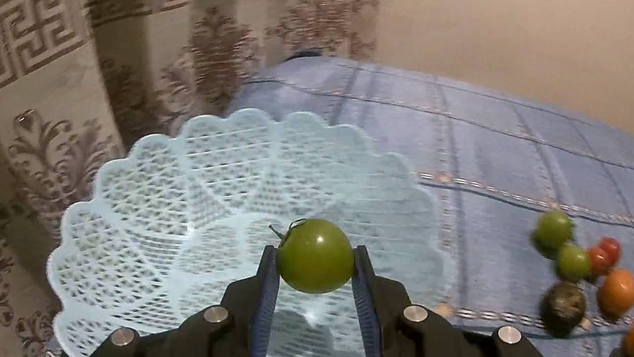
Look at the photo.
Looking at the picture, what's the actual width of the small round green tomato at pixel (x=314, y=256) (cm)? 2.8 centimetres.
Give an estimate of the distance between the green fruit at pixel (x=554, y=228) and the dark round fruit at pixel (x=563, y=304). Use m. 0.069 metres.
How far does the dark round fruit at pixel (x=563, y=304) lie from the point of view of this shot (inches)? 5.8 inches.
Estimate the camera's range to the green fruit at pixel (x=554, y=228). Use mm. 194 millimetres.
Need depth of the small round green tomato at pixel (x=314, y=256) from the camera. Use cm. 10.9 centimetres.
